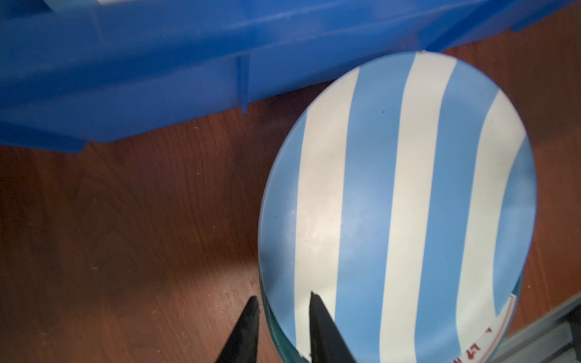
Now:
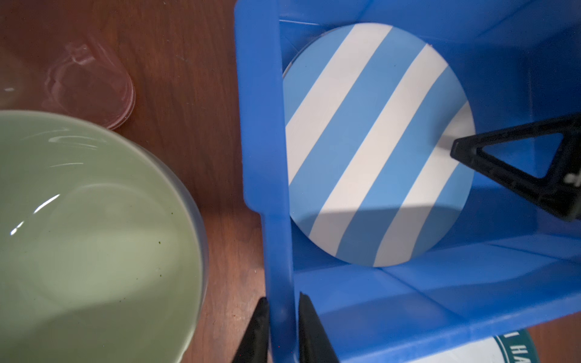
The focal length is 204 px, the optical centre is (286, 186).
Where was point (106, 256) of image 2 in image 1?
out of view
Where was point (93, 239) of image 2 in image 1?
out of view
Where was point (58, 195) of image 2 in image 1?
out of view
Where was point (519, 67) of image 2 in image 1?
out of view
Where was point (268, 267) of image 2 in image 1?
moved
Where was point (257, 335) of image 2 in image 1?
on the gripper
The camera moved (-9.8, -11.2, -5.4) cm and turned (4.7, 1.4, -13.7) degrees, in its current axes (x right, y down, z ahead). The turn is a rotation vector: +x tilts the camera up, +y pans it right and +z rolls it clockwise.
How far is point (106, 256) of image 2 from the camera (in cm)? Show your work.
In image 1: out of view, so can't triangulate
Estimated depth: about 15.7 cm
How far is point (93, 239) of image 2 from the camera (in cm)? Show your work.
In image 1: out of view, so can't triangulate
Estimated depth: about 15.5 cm
